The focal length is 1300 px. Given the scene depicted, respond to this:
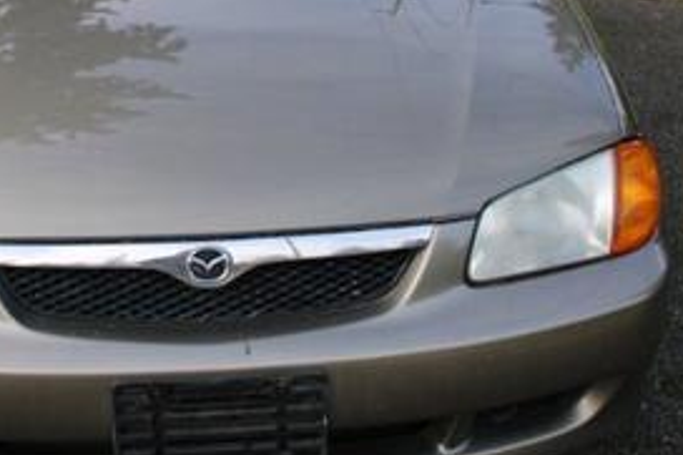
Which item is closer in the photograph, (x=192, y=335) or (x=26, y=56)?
(x=192, y=335)

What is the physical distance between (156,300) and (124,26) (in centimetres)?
72

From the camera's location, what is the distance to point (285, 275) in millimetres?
2148

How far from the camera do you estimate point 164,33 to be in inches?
101

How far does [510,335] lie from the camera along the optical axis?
2206 millimetres

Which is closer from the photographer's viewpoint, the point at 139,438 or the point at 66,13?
the point at 139,438

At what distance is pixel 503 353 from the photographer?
2.20 metres

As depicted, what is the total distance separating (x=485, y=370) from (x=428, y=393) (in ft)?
0.34

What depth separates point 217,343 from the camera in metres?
2.11

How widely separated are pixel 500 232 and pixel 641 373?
40 cm

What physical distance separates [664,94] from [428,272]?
3.43m

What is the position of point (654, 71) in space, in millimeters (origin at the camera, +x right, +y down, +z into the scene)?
(1323, -667, 5662)

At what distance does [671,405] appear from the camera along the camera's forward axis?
310 centimetres

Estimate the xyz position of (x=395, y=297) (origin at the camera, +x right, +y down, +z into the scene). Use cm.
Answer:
(9, 11, 219)

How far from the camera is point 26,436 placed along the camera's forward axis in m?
2.12

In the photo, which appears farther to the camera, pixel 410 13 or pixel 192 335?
pixel 410 13

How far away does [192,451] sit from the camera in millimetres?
2158

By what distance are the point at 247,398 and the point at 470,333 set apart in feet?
1.25

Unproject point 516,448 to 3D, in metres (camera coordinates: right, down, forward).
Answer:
(0.30, 0.38, 2.33)

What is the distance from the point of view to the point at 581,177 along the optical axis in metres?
2.35

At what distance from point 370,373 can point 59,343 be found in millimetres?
505
